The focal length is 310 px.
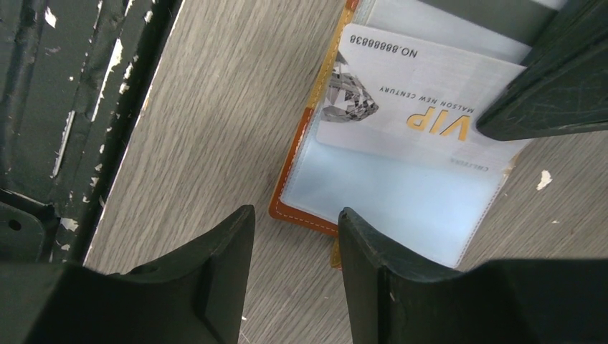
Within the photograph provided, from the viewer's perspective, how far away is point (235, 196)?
0.527 ft

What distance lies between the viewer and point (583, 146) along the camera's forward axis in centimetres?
15.0

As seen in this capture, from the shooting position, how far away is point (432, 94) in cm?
12.6

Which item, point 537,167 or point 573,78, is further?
point 537,167

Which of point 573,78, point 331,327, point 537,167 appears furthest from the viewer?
point 331,327

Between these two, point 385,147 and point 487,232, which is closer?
point 385,147

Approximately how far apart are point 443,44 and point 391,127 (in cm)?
3.6

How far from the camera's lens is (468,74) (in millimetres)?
120

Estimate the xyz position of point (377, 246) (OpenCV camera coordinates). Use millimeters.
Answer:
(23, 21, 93)

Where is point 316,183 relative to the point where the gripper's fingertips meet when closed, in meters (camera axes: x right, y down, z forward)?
(0.011, -0.015, -0.004)

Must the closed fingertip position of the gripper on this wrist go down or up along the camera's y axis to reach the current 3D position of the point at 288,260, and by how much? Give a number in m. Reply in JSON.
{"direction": "down", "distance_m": 0.030}

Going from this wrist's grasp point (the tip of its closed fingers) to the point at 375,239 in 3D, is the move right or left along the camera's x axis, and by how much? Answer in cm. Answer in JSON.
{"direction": "right", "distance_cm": 2.7}

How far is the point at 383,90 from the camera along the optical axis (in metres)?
0.127

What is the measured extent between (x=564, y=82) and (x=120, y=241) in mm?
209

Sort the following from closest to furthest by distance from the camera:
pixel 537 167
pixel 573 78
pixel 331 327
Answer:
1. pixel 573 78
2. pixel 537 167
3. pixel 331 327

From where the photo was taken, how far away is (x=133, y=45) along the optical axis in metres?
0.135

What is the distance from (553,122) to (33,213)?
0.237m

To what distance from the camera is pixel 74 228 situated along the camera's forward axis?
168mm

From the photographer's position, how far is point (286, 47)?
0.442 ft

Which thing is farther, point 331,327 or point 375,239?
point 331,327

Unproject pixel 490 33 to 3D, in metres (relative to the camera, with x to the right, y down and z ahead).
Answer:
(0.071, -0.053, 0.115)

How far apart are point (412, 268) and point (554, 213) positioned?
13.9 centimetres

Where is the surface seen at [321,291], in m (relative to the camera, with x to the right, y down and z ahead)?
(0.013, 0.068, 0.182)

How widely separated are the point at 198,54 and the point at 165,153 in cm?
5.0

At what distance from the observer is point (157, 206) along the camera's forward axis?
0.163m

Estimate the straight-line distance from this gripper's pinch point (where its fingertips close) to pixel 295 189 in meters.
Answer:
0.011

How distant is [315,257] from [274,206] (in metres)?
0.040
